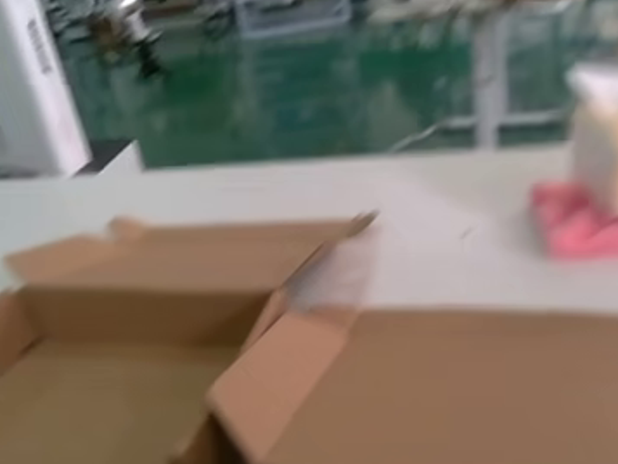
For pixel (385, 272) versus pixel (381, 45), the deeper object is pixel (381, 45).
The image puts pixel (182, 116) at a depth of 432 cm.
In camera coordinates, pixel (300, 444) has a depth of 36 cm.
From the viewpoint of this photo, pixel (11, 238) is 82 cm away.
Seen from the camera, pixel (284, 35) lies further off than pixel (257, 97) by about 159 cm.
